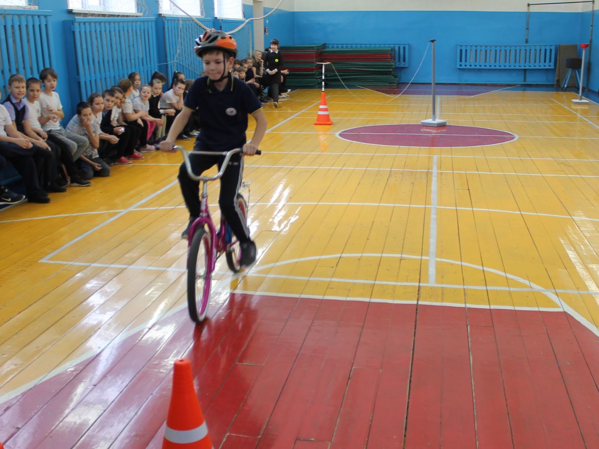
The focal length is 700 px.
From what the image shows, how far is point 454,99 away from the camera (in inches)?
639

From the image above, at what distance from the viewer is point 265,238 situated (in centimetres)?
558

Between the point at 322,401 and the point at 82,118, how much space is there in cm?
567

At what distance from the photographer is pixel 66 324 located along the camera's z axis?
3.92 meters

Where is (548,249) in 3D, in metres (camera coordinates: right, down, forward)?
(1.85, 0.19, 5.27)

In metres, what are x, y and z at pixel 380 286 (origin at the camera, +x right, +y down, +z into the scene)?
(0.52, 0.40, 4.54)

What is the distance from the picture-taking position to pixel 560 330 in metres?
3.87

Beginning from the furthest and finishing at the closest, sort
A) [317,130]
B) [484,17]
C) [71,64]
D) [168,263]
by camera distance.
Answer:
[484,17]
[317,130]
[71,64]
[168,263]

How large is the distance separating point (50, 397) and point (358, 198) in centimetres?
425

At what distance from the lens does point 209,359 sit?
3531 millimetres

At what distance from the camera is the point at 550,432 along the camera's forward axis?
2.88 m

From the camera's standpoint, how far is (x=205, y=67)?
13.3 feet

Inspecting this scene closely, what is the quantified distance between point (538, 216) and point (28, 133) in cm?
497

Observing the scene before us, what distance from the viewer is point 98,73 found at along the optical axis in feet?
30.7

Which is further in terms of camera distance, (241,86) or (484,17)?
(484,17)

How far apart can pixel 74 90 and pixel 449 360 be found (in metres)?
6.88

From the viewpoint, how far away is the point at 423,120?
12.3 meters

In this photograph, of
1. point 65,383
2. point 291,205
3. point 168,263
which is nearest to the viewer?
point 65,383

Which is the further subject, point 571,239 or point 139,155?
point 139,155

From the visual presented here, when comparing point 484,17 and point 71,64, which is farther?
point 484,17

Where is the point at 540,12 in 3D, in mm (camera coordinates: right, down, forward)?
(6601, -5804, 19460)

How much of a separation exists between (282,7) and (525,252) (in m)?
15.9

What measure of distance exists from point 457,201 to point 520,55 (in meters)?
14.4
